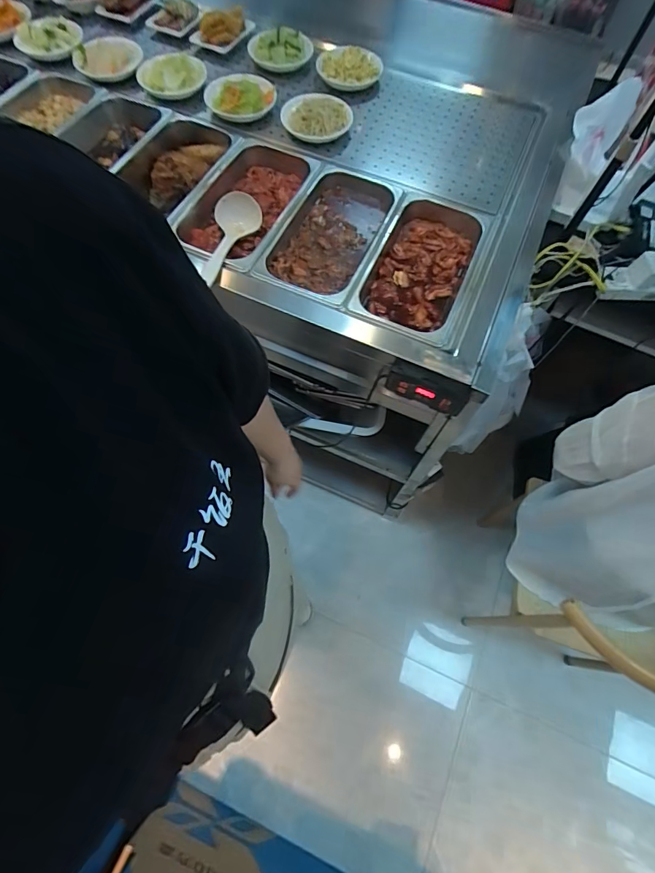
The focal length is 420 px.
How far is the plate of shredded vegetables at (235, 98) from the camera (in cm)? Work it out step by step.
Opposite edges: (203, 98), (276, 98)
Physical span ~ 15.1 cm
Span in the image = 276 - 203 = 73 px
Depth = focal length * physical span / span in the image = 420 * 15.1 / 73 = 86.9 cm
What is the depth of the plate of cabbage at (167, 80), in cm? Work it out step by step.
Opposite edges: (135, 77), (207, 77)
Physical span ~ 15.0 cm
Span in the image = 207 - 135 = 72 px
Depth = focal length * physical span / span in the image = 420 * 15.0 / 72 = 87.5 cm
